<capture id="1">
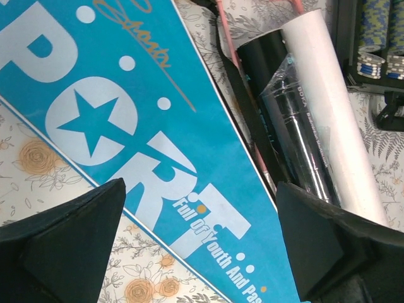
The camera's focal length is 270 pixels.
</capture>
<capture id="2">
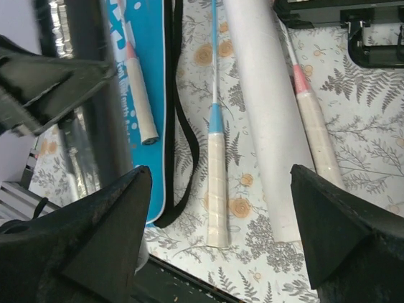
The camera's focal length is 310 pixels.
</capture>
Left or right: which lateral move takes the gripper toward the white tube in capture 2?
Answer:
right
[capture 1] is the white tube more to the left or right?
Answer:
right
